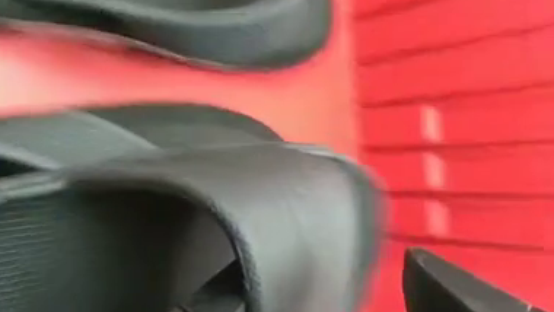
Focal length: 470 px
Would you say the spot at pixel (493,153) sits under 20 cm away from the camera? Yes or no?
No
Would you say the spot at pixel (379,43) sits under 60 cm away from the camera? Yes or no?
Yes
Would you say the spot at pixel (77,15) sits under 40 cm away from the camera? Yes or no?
Yes
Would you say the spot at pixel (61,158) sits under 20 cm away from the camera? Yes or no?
Yes
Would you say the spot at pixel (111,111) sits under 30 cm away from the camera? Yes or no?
Yes
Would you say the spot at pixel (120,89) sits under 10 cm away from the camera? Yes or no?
No
